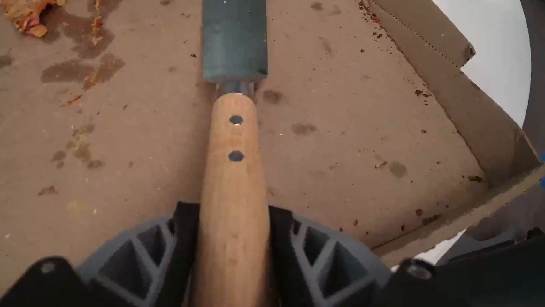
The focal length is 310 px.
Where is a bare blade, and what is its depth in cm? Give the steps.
Location: (235, 28)
Endpoints: (203, 31), (266, 30)
Span in pixels = √((266 - 203)² + (31 - 30)²) = 63 px
Physical span ≈ 4.6 cm
Distance from the camera = focal length × physical span / span in pixels = 310 × 4.6 / 63 = 22.6 cm
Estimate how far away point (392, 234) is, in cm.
16.6
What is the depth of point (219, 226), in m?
0.105
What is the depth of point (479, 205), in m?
0.134
